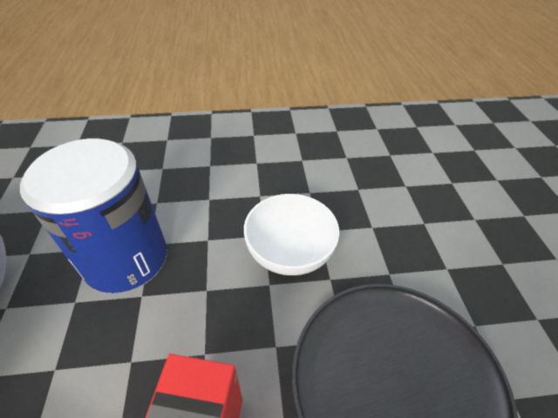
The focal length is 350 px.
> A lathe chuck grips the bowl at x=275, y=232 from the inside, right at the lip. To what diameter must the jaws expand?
8.0 cm
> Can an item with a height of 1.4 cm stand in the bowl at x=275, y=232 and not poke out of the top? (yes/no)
Yes
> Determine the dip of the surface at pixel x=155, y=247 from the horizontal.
90°
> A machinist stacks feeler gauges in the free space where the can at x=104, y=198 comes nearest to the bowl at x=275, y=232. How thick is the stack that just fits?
7.1 cm
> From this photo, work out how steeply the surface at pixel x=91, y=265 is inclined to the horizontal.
90°
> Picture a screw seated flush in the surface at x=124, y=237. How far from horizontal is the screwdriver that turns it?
0°
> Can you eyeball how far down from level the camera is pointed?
48°
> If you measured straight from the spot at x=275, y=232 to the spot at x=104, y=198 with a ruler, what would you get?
16.2 cm
